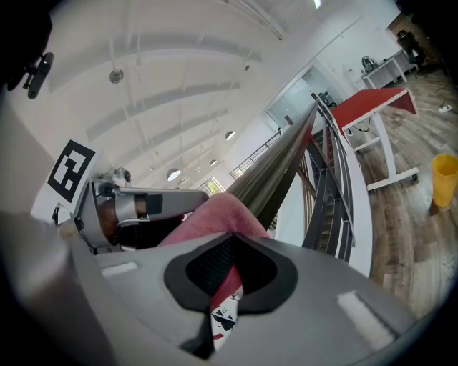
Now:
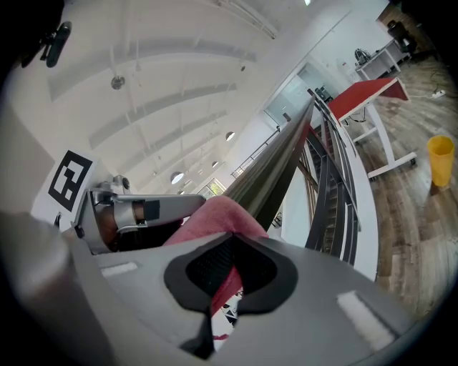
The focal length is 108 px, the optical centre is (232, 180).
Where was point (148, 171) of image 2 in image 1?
[145, 167]
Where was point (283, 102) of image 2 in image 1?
[286, 104]
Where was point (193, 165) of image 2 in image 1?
[192, 162]
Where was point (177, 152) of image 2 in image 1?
[175, 149]
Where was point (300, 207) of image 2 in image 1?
[296, 213]
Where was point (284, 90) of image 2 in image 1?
[287, 92]
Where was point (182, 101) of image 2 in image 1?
[183, 97]
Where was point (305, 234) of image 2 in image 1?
[299, 240]
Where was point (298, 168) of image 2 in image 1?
[297, 173]
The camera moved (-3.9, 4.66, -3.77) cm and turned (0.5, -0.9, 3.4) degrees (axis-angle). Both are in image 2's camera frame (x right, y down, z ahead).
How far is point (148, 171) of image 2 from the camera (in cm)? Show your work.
Match in image 1: (145, 167)
Lens distortion: too large to triangulate
Depth ≈ 327.2 cm
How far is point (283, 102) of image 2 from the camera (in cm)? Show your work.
Match in image 1: (286, 104)
Lens distortion: too large to triangulate
Depth ≈ 399.7 cm
